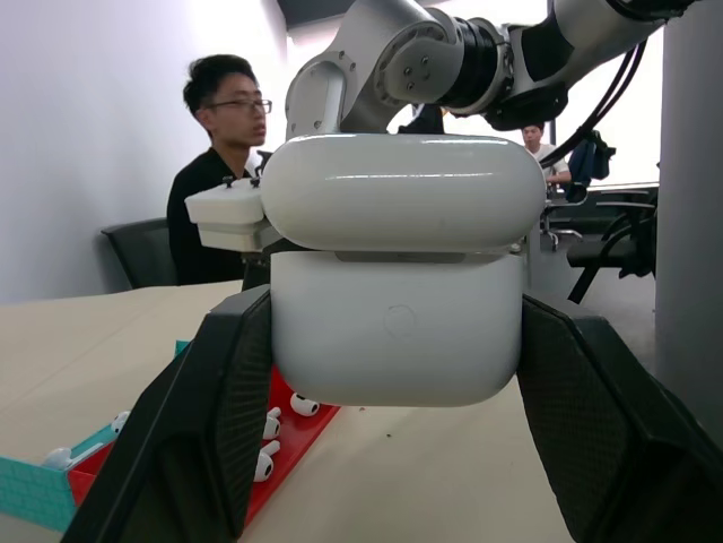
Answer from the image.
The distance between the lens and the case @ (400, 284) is 8.4 centimeters.
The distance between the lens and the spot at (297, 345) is 8.7 centimeters.
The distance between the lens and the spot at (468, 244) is 7.9 centimeters.
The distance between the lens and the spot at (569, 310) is 7.9 centimeters.
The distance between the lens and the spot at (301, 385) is 8.8 centimeters.
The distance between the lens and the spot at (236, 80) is 98.4 centimeters.
